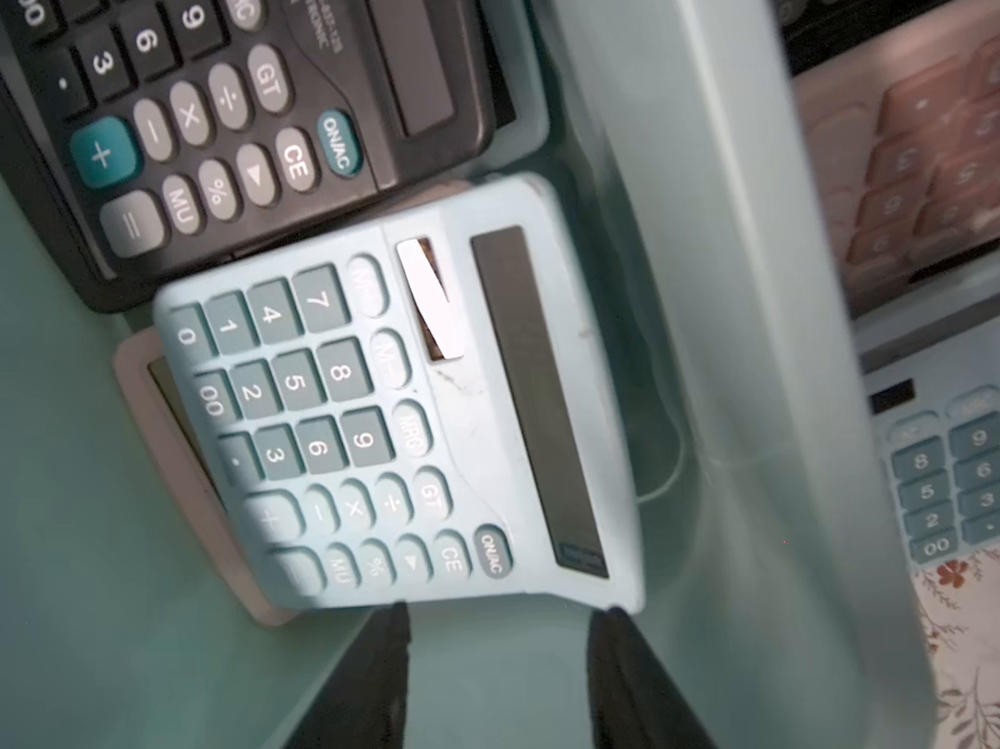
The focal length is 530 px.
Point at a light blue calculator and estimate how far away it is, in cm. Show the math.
Pixel: (408, 399)
Opposite edges: (346, 228), (461, 598)
Apparent size = sqrt((461 - 346)^2 + (598 - 228)^2) = 387 px
Physical size ≈ 12.0 cm
Depth = focal length * physical size / apparent size = 530 * 12.0 / 387 = 16.4 cm
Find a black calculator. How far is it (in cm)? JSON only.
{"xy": [193, 56], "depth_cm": 15.4}
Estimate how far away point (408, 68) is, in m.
0.139
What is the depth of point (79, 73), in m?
0.165
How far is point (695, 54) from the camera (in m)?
0.077
